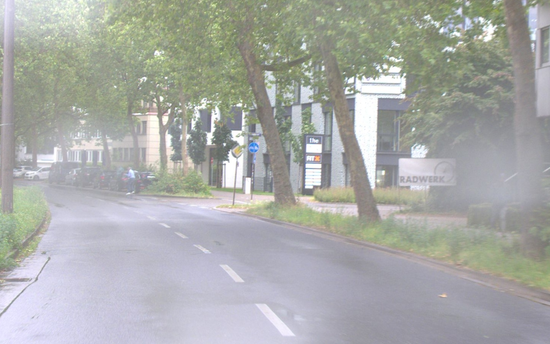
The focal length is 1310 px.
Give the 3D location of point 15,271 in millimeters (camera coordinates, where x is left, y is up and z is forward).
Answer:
(4024, -1540, 20148)

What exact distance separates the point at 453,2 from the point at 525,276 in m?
13.5

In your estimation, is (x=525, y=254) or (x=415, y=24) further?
(x=415, y=24)

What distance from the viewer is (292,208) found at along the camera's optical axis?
47163mm

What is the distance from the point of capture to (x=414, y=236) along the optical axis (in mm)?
26257

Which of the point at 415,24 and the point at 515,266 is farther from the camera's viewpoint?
the point at 415,24

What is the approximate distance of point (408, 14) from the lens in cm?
2997

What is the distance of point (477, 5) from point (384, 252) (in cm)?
732

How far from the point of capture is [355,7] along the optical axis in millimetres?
30483

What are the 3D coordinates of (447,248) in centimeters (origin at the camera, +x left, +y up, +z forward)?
(-315, -139, 2392)

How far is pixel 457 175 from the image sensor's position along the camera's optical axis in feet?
189

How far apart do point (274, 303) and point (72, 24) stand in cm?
6041

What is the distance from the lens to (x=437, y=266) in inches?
883

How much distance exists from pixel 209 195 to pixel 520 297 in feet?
191

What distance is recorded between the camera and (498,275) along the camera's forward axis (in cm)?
1969

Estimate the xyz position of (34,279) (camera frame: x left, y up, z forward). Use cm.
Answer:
(352, -157, 1898)

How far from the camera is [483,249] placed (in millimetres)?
24806

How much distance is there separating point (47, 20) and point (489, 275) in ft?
197

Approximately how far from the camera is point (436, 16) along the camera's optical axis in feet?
116

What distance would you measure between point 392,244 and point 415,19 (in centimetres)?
636
